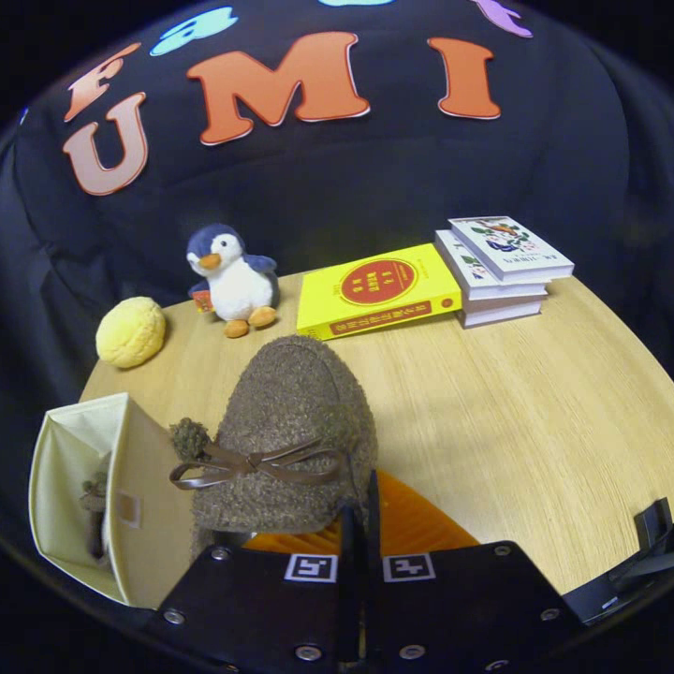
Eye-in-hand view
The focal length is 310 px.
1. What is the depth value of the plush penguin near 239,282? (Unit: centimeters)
51.0 cm
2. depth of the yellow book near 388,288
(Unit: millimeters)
496 mm
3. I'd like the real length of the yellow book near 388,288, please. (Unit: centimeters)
26.7 cm
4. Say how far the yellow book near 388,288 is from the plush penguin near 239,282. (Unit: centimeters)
26.7 cm
